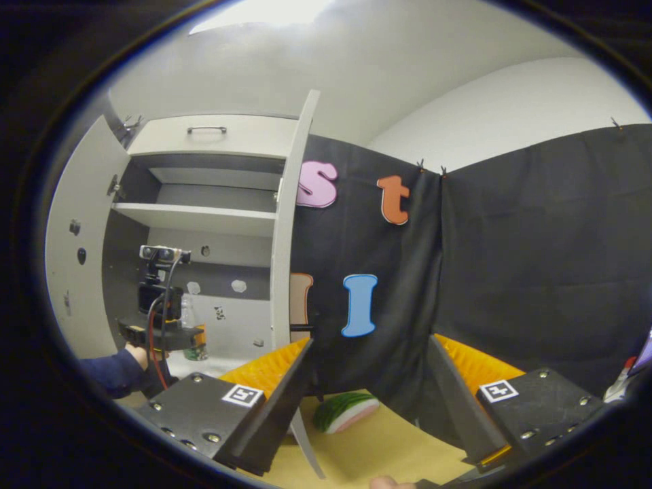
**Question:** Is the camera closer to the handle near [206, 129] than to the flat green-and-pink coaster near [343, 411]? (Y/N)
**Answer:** Y

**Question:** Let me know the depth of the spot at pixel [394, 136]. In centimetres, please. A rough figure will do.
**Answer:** 193 centimetres

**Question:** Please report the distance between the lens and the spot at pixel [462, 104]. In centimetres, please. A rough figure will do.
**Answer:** 113 centimetres

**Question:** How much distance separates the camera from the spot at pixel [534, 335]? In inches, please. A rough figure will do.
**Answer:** 17 inches

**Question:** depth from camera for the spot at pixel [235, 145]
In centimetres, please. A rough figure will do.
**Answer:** 45 centimetres

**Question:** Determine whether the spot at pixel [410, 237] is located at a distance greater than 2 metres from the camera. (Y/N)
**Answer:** N

